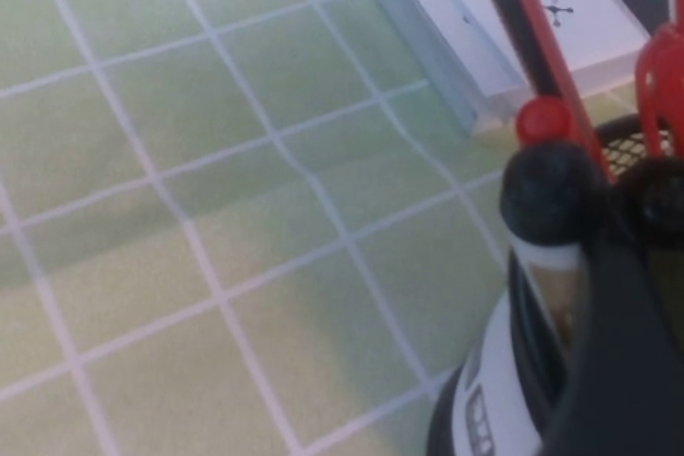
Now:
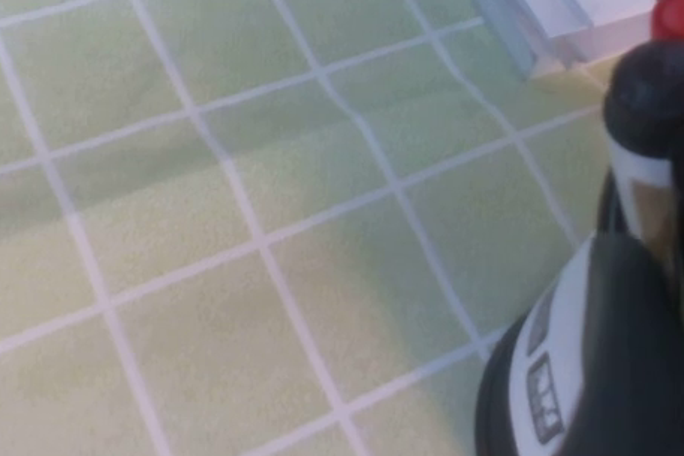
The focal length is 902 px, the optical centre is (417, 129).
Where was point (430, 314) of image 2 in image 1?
[381, 359]
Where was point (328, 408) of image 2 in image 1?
[286, 453]
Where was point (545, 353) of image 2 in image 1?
[478, 386]
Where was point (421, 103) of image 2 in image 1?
[370, 162]
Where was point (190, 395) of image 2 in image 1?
[155, 445]
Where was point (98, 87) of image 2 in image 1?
[65, 158]
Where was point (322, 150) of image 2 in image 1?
[278, 209]
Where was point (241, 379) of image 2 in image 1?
[203, 427]
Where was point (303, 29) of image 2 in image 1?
[258, 96]
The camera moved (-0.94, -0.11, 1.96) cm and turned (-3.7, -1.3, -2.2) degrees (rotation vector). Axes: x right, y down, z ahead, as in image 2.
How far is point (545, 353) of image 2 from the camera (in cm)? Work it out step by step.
Same point in image 1: (478, 386)
Lens distortion: small
With the camera's turn undone = (478, 386) rotated by (3.7, 1.3, 2.2) degrees = (489, 327)
Shift in x = 489 - 545 = -56 px
Pixels from centre = 489 - 417 = 72 px
Depth = (focal length * move right - pixels from centre * move ahead) / shift = (902 * (-0.94) - 72 * 1.96) / (-56) = (-847.88 - 141.12) / (-56) = -989 / (-56) = 17.7 cm
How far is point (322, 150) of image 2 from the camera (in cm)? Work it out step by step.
Same point in image 1: (278, 209)
Lens distortion: small
With the camera's turn undone = (278, 209) rotated by (3.7, 1.3, 2.2) degrees = (297, 145)
Shift in x = 297 - 322 = -25 px
Pixels from centre = 297 - 417 = -120 px
Depth = (focal length * move right - pixels from centre * move ahead) / shift = (902 * (-0.94) - (-120) * 1.96) / (-25) = (-847.88 - (-235.2)) / (-25) = -612.68 / (-25) = 24.5 cm
